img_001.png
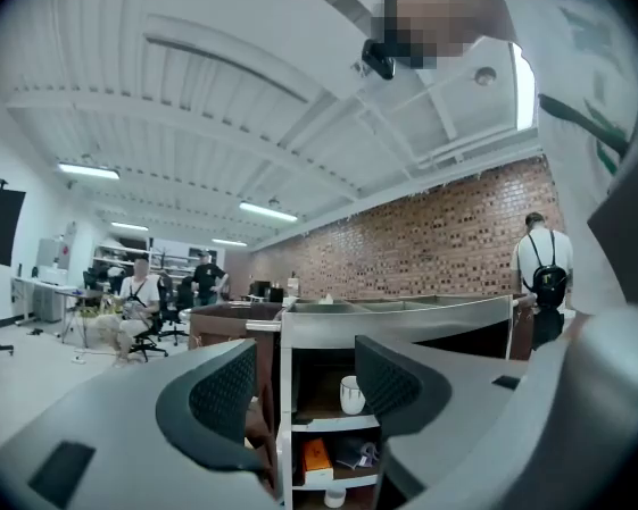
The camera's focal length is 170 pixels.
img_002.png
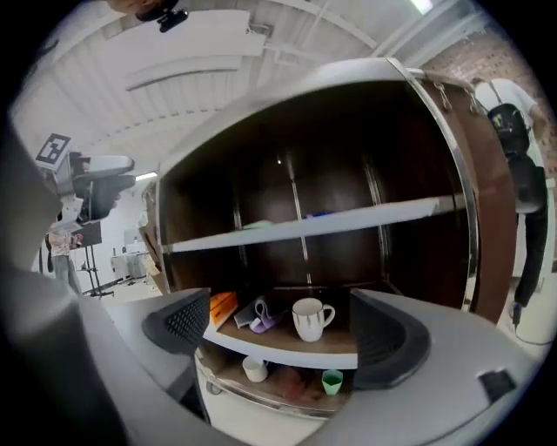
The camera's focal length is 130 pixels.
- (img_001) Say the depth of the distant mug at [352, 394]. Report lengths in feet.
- 1.3ft
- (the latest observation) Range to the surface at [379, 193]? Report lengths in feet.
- 1.6ft
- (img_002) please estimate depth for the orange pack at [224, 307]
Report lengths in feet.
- 1.3ft
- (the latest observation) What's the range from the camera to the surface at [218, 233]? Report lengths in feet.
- 2.0ft
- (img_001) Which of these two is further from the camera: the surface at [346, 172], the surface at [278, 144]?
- the surface at [346, 172]
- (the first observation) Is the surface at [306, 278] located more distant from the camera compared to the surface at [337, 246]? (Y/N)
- Y
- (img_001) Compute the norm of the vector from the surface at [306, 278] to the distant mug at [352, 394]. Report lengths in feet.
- 12.1ft
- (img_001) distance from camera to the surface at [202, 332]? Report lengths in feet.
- 1.2ft
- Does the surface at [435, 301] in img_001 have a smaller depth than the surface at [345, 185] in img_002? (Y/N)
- N
